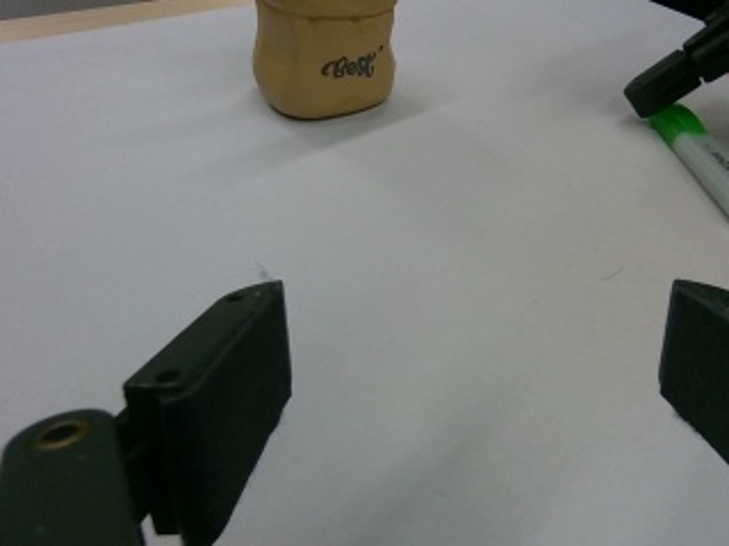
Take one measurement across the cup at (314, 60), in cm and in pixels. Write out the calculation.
True size ≈ 7.9 cm
Edges: (254, 60), (392, 60)
Size in pixels = 392 − 254 = 138 px
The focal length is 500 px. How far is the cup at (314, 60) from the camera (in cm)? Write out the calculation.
Distance = focal length × true size / size in pixels = 500 × 7.9 / 138 = 28.6 cm
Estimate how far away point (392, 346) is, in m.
0.19
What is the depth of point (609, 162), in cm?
30.2
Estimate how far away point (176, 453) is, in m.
0.06
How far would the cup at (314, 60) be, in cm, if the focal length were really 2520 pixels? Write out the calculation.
Distance = focal length × true size / size in pixels = 2520 × 7.9 / 138 = 144.3 cm
